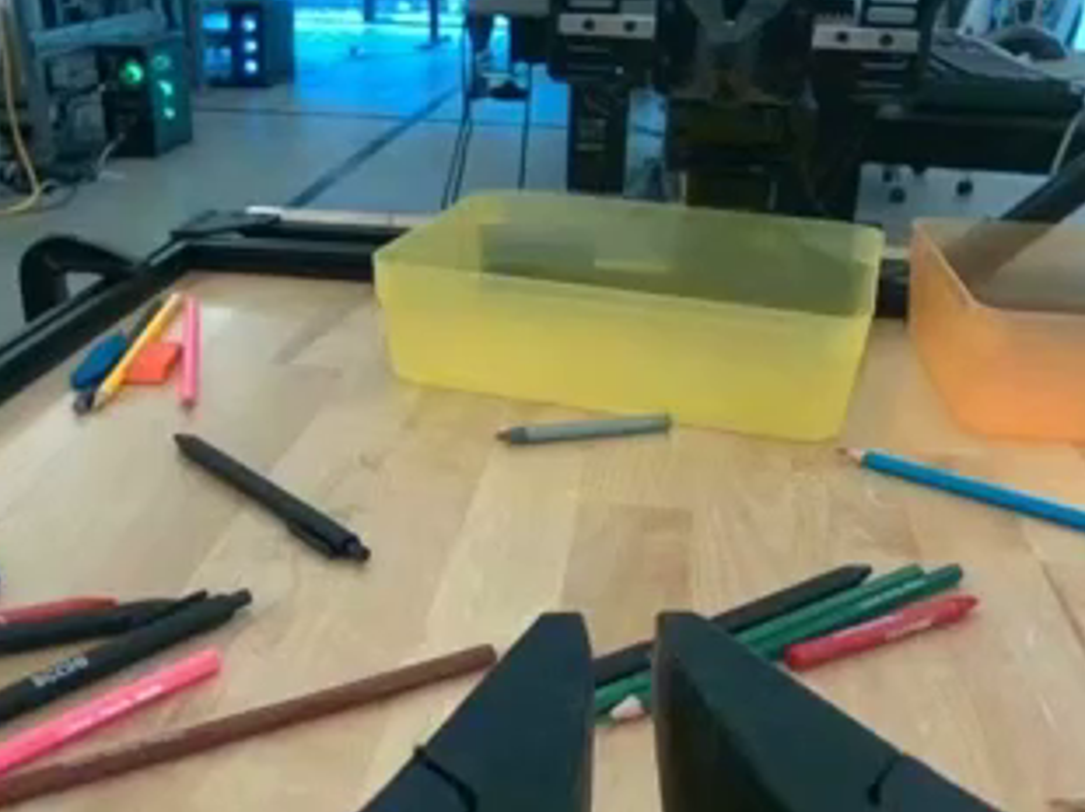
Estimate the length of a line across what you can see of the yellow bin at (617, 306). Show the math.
Real span ≈ 24.7 cm
Edges: (375, 268), (867, 338)
Span in the image = sqrt((867 - 375)^2 + (338 - 268)^2) = 497 px
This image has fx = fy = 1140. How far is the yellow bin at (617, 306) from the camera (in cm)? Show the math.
Depth = focal length * real span / span in the image = 1140 * 24.7 / 497 = 56.7 cm
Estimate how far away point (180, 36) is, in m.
5.169
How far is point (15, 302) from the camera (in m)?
3.334
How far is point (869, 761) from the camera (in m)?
0.073
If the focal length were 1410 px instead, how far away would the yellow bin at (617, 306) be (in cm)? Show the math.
Depth = focal length * real span / span in the image = 1410 * 24.7 / 497 = 70.1 cm
